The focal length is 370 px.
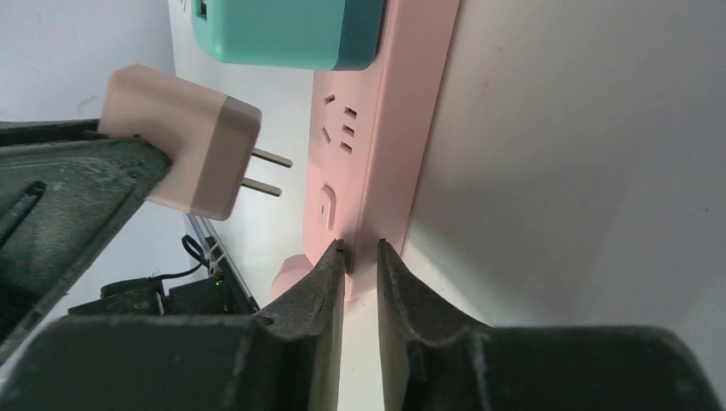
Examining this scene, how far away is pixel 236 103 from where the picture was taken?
123 millimetres

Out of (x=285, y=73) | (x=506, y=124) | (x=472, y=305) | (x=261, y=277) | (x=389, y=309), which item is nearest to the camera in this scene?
(x=389, y=309)

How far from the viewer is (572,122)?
0.09 metres

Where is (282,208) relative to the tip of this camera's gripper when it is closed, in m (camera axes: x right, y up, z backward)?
(-0.060, 0.015, -0.124)

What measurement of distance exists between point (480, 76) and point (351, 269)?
8.4 centimetres

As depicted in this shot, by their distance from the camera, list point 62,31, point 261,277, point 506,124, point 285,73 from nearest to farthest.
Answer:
point 506,124
point 285,73
point 261,277
point 62,31

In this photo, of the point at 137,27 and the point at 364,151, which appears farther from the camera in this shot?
the point at 137,27

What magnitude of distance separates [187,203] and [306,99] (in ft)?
0.36

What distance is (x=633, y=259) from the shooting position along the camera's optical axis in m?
0.09

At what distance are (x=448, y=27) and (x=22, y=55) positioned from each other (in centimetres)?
60.8

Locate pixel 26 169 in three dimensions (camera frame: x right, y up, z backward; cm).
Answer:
(-9.6, 1.0, -10.3)

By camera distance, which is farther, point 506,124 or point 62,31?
point 62,31

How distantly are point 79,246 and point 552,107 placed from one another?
14.6cm

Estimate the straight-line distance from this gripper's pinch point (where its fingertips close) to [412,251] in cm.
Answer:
2.2

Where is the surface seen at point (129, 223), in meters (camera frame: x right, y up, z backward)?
(-0.417, -0.032, -0.646)

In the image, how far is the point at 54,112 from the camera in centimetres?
51.6

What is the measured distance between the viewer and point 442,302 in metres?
0.09

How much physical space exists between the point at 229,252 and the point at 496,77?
40.8cm

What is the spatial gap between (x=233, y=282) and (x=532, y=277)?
0.37 meters

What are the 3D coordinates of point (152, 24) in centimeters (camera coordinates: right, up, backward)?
(-30.9, 26.3, -52.9)

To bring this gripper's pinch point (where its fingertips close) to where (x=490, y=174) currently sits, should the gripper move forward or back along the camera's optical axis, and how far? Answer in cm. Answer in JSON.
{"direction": "back", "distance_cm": 3.2}

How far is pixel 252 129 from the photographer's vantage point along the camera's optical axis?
0.401 ft

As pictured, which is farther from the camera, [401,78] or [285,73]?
[285,73]

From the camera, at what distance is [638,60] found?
0.08 meters

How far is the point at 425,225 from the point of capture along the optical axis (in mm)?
146

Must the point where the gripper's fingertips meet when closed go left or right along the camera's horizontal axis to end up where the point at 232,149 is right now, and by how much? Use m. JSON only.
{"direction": "left", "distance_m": 0.042}

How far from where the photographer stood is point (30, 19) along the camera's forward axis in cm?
46.3
